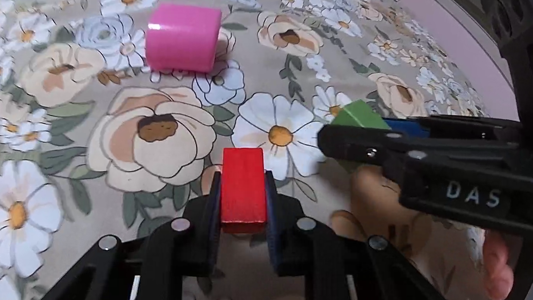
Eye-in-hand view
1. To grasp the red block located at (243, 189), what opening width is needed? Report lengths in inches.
0.8 inches
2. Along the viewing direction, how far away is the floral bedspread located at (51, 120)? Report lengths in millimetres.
135 millimetres
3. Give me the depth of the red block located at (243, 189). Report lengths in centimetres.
10.5 centimetres
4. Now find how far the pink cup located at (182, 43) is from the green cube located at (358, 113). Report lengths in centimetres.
12.9 centimetres
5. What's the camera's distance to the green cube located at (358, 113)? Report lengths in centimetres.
12.1 centimetres
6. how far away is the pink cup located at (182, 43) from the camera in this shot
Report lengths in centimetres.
16.5 centimetres
